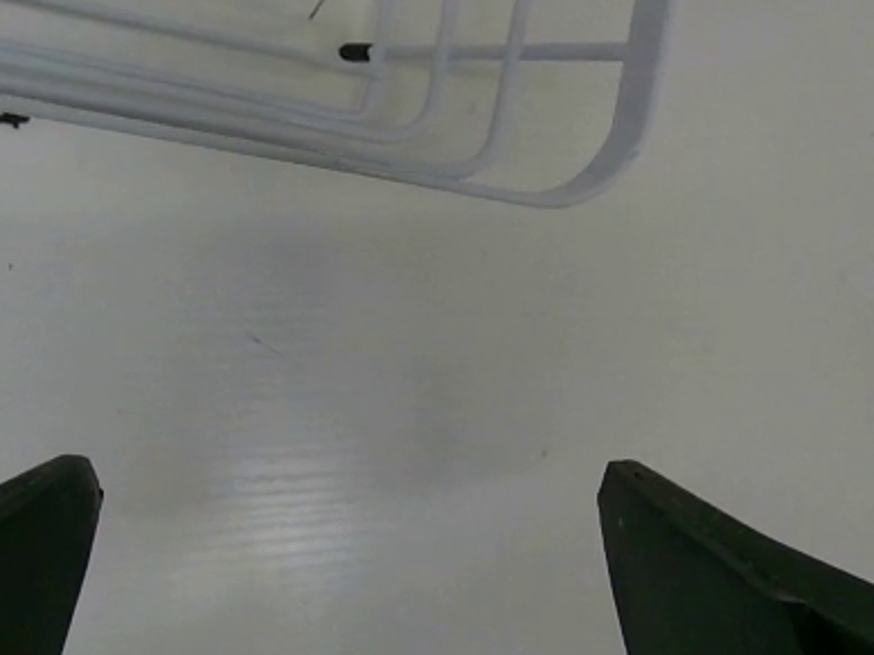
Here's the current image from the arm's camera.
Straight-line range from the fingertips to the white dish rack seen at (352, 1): 16.1 centimeters.
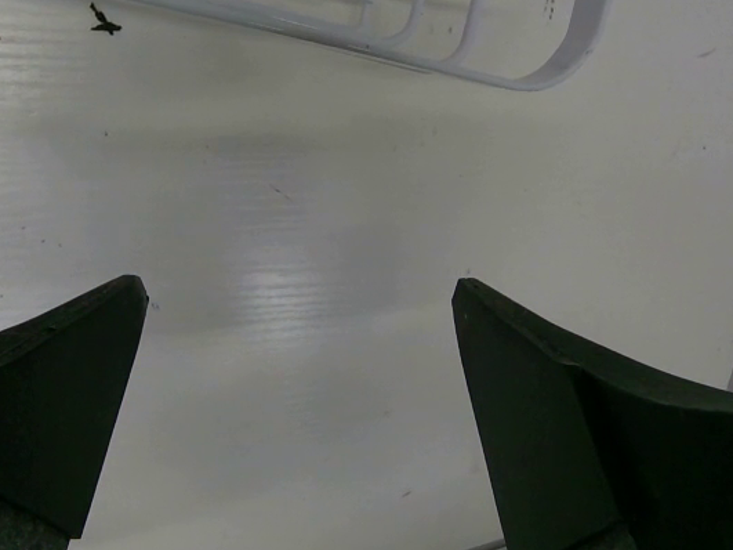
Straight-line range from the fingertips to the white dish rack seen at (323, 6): 12.6 centimeters.
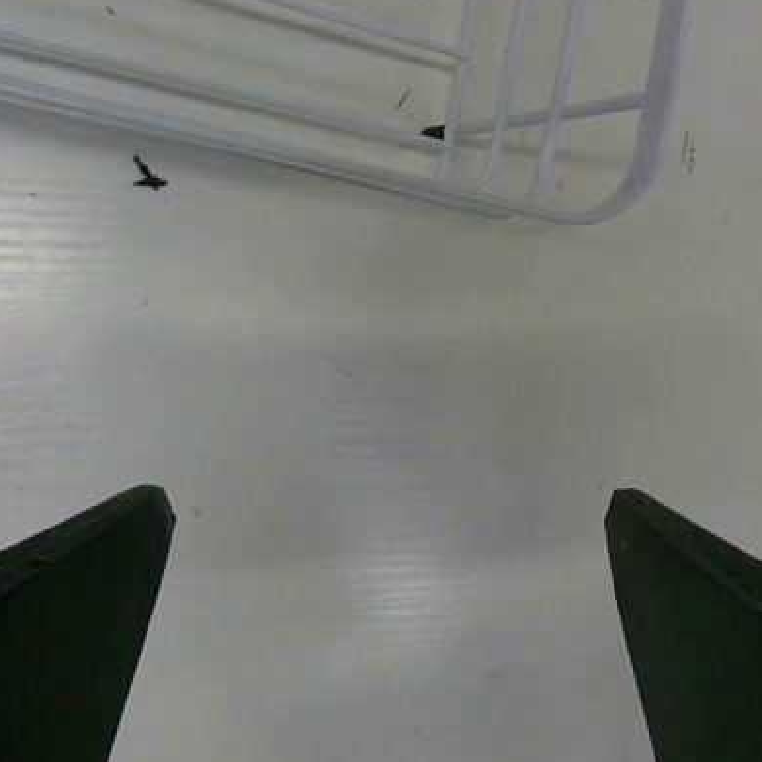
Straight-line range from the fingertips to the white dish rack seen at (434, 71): 17.7 centimeters.
